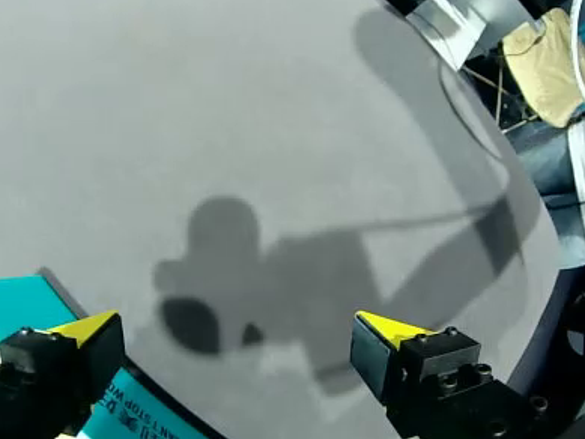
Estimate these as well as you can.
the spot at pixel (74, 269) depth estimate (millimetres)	266
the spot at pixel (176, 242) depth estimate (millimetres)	299
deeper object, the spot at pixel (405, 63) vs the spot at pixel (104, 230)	spot at pixel (405, 63)
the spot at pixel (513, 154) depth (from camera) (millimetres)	455
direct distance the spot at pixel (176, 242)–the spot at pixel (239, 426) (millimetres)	216
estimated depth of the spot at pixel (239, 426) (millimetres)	296
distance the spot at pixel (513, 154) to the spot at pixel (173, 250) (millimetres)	553
